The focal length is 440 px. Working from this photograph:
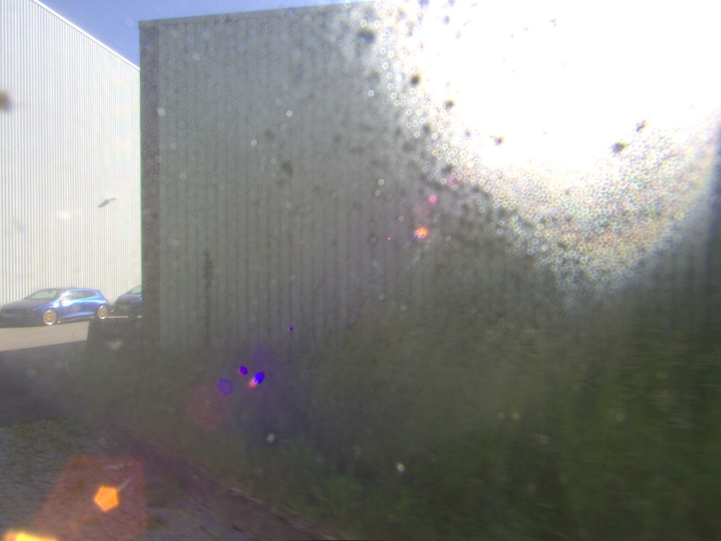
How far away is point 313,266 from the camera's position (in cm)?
675

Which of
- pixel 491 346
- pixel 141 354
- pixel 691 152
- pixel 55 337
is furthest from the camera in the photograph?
pixel 55 337

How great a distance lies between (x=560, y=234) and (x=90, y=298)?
18264mm

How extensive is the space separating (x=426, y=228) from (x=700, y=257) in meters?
3.36

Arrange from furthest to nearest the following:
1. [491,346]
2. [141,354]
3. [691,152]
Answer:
[141,354] → [691,152] → [491,346]

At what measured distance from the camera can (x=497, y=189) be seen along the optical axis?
6.21 meters

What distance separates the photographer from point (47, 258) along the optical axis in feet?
68.6

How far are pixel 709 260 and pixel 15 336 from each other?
1565 cm

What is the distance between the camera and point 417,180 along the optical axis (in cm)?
640

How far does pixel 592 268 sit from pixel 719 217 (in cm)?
152

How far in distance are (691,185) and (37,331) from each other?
661 inches

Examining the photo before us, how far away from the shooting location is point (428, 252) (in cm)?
637

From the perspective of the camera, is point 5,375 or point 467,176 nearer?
point 467,176

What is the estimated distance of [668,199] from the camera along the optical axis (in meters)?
5.75

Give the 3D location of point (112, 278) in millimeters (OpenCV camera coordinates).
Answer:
(-14445, 466, 25041)

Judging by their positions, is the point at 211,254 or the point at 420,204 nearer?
the point at 420,204

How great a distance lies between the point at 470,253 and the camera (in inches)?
246

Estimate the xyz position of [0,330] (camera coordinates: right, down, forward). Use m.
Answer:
(-11.60, 1.85, 13.59)

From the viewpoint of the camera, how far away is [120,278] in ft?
83.9

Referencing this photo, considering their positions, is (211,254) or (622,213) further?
(211,254)

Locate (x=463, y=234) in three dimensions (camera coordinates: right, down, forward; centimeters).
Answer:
(144, -49, 630)

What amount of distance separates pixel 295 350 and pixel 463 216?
9.61 ft

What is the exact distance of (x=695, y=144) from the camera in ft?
18.8
